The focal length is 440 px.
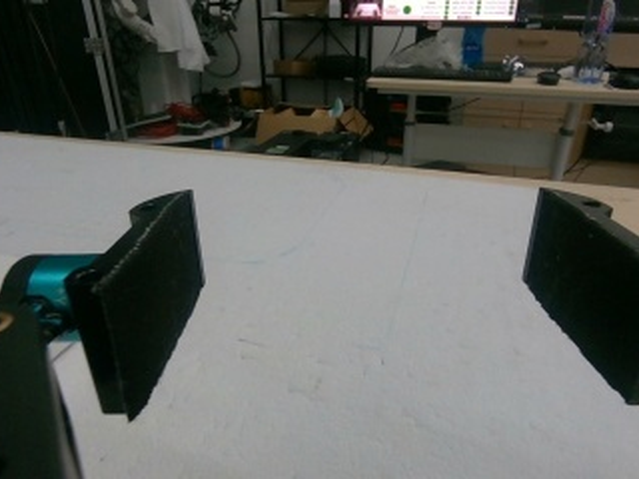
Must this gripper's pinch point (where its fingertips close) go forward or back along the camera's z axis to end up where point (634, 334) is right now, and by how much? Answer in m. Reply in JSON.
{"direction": "back", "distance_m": 0.037}

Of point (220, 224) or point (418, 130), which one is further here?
point (418, 130)

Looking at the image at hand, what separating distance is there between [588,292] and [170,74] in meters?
3.170

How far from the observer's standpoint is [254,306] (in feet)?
0.742

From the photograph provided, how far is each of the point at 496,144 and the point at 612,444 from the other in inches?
70.90

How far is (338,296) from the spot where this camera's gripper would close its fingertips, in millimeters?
124

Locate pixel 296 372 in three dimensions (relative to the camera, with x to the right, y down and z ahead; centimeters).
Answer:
(-1.0, 5.6, 18.4)

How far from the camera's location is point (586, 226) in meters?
0.088

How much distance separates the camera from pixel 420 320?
0.215 metres

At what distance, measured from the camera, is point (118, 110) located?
2.560 m

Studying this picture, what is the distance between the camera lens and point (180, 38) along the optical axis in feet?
8.941

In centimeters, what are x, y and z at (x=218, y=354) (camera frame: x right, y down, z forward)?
(-4.5, 5.1, 19.4)

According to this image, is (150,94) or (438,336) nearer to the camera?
(438,336)

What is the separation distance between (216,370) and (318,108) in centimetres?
280.7

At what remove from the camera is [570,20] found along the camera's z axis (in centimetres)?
141.8

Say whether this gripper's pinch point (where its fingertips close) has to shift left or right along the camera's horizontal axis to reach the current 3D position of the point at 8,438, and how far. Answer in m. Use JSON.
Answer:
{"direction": "left", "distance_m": 0.044}

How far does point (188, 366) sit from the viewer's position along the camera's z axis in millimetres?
187

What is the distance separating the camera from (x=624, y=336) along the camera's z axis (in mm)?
78

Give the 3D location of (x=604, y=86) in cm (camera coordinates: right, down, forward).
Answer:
(81.9, -44.0, 122.1)

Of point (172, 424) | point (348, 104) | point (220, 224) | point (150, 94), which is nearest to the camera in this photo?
point (172, 424)

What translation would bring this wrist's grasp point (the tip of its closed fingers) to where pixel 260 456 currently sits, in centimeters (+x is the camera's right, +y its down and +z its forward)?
(-3.1, 6.8, 3.7)

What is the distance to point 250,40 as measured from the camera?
10.630 ft

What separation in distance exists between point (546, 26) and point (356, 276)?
1630 mm

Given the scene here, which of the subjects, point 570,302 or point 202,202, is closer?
point 570,302

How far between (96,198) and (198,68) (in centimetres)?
279.6

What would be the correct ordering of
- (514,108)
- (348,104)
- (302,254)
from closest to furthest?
(302,254) → (514,108) → (348,104)

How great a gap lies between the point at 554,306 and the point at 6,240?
0.329 m
